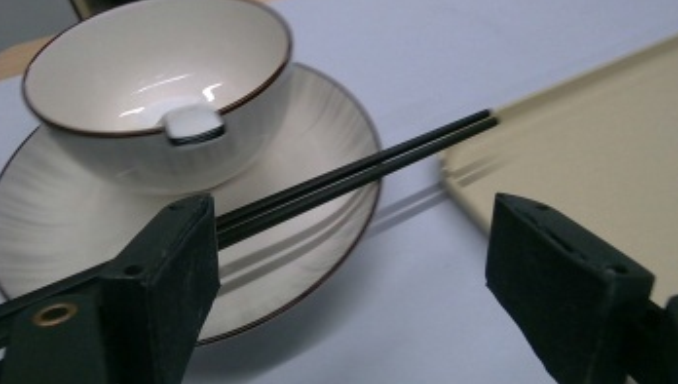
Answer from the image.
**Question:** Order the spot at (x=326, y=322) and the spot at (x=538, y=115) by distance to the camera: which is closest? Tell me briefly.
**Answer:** Looks like the spot at (x=326, y=322).

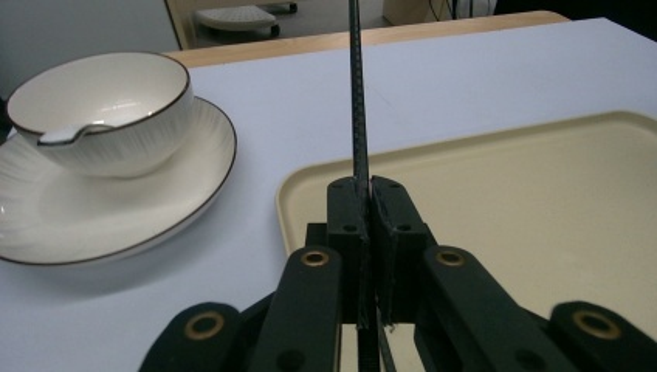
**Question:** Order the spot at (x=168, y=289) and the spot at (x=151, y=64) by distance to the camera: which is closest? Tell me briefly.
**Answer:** Looks like the spot at (x=168, y=289).

